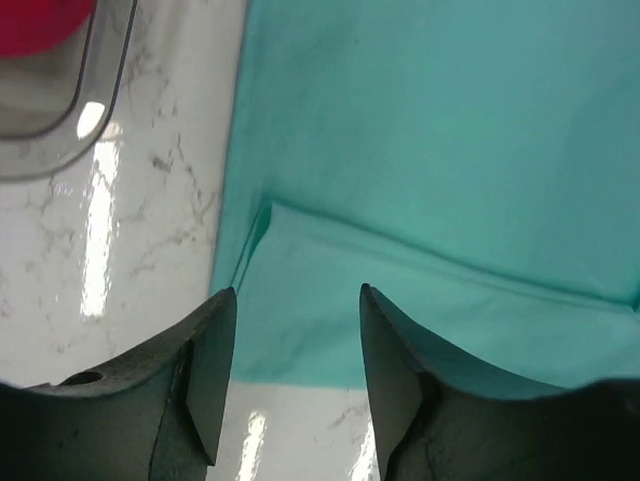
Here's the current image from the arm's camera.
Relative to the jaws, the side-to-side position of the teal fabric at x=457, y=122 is 0.111 m right.
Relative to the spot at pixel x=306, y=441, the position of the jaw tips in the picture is higher.
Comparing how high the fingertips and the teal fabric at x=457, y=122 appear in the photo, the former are lower.
